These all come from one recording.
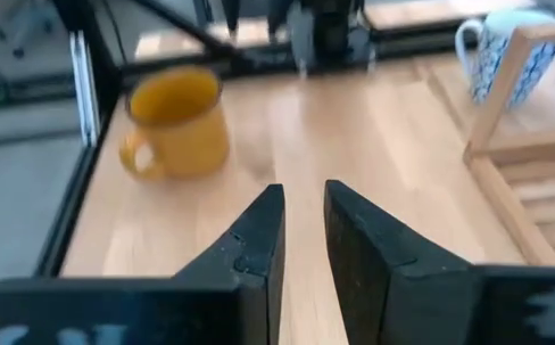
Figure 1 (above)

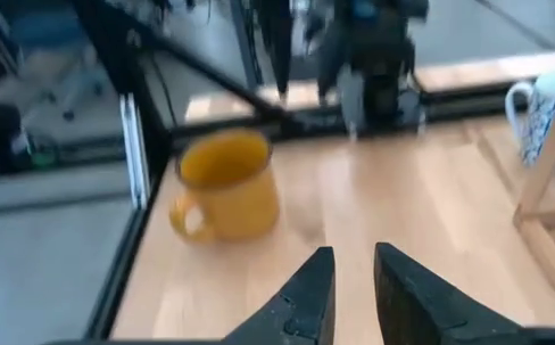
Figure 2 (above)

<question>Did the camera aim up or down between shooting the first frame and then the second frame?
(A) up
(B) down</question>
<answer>A</answer>
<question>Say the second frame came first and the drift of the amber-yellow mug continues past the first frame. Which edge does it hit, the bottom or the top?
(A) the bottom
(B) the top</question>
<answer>B</answer>
